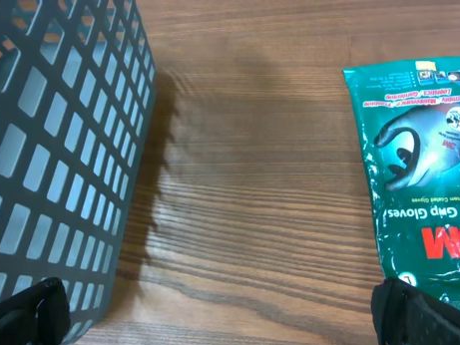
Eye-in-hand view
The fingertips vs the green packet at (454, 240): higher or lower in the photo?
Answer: lower
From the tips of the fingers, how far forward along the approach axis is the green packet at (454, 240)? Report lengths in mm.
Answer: 177
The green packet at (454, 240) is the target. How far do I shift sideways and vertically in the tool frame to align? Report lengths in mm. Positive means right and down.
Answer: 217, 113
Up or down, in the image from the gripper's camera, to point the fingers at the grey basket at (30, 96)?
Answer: up
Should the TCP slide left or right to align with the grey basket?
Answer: left
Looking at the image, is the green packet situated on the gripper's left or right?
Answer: right
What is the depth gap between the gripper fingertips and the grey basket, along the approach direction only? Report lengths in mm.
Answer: 109
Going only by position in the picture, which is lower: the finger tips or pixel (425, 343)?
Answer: pixel (425, 343)
